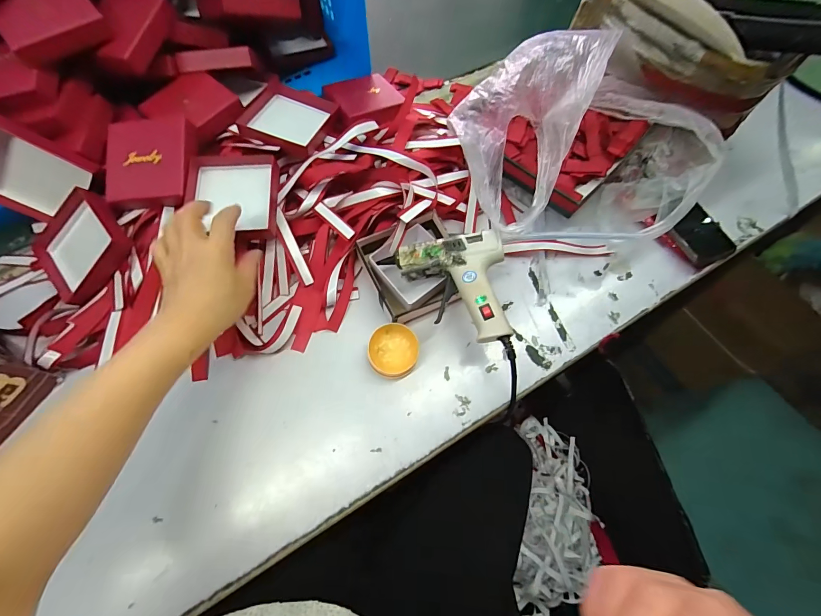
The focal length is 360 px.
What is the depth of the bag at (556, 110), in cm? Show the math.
Endpoints: (455, 134), (722, 134)
Physical size ~ 30.6 cm
Apparent size = 722 - 455 = 267 px
Distance = focal length * physical size / apparent size = 360 * 30.6 / 267 = 41.3 cm
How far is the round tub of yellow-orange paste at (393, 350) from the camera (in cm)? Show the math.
Endpoints: (393, 323), (393, 378)
Physical size ~ 5.9 cm
Apparent size = 378 - 323 = 55 px
Distance = focal length * physical size / apparent size = 360 * 5.9 / 55 = 38.6 cm
